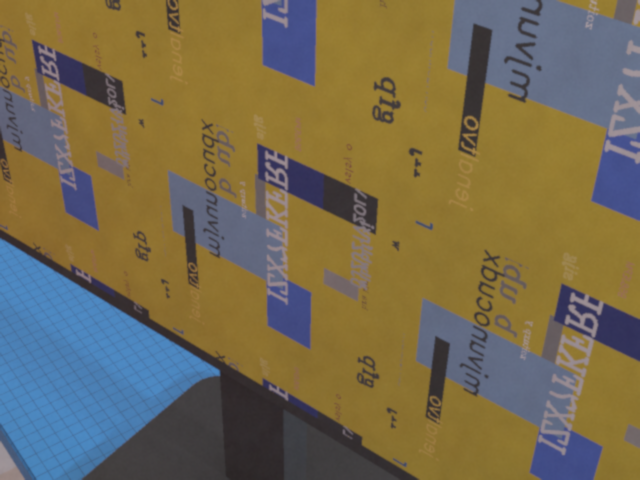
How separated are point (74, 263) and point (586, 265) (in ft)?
1.316

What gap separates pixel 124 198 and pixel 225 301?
0.090 m

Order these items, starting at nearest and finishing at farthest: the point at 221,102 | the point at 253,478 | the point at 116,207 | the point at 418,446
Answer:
the point at 221,102 → the point at 418,446 → the point at 116,207 → the point at 253,478

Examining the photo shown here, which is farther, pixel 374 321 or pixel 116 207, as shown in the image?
pixel 116 207

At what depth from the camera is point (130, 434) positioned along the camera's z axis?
2.678ft

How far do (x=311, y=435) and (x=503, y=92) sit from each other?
436 mm

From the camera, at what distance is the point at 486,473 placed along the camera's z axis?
0.565 m

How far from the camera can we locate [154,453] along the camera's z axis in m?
0.790

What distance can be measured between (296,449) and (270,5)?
342mm

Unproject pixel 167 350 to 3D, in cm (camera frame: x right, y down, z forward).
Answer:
(-12.8, 9.3, 88.8)

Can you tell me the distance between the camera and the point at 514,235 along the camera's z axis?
468mm

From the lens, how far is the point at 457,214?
483 mm

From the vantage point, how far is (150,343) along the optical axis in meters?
0.894

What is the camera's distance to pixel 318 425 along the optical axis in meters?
0.645

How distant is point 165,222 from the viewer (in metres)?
0.636

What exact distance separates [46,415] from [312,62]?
456 millimetres

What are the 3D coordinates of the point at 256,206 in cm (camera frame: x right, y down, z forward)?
(-3.5, -1.8, 57.3)

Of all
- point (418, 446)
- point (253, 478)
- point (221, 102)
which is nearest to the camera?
point (221, 102)

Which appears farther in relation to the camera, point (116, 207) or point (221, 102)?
point (116, 207)

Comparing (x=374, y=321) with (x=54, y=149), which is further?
(x=54, y=149)

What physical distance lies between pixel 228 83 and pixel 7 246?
52.4 centimetres

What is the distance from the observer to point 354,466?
0.784 m

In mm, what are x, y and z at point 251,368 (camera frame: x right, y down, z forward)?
(-43, 80, 659)
